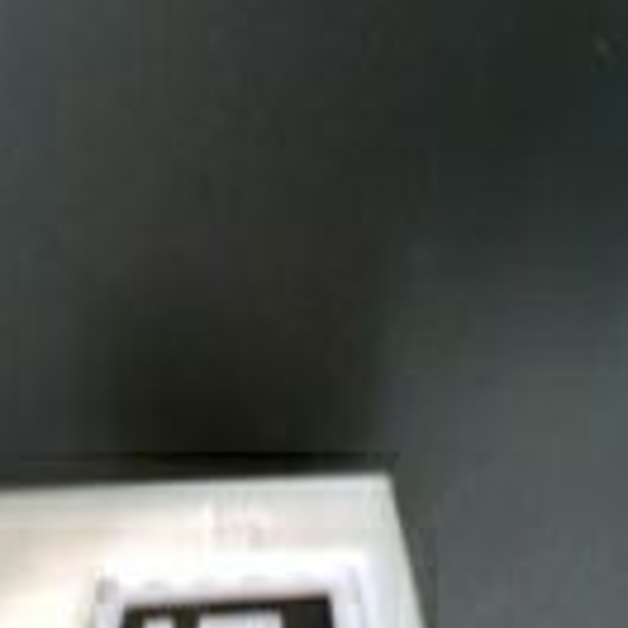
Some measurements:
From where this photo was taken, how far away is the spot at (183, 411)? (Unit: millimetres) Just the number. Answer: 103
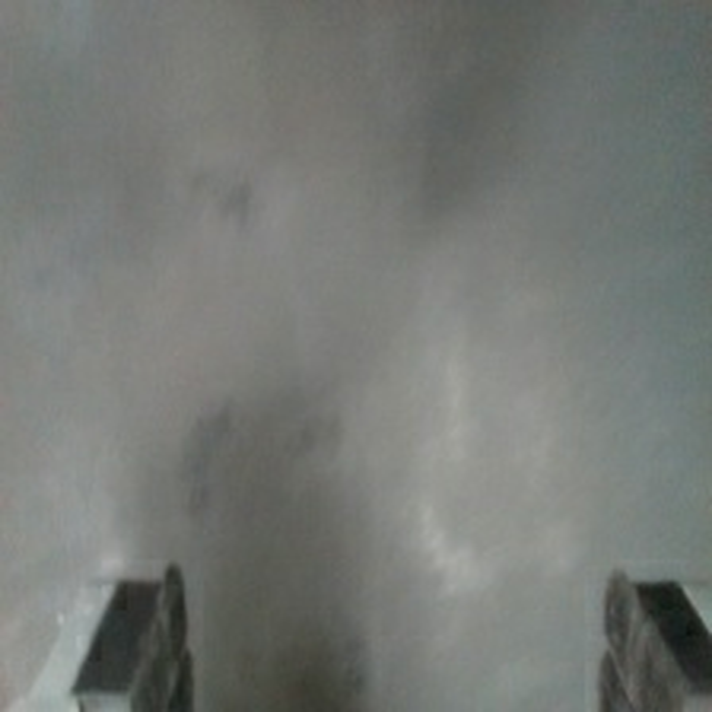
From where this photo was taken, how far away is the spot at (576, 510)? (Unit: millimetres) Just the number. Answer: 143
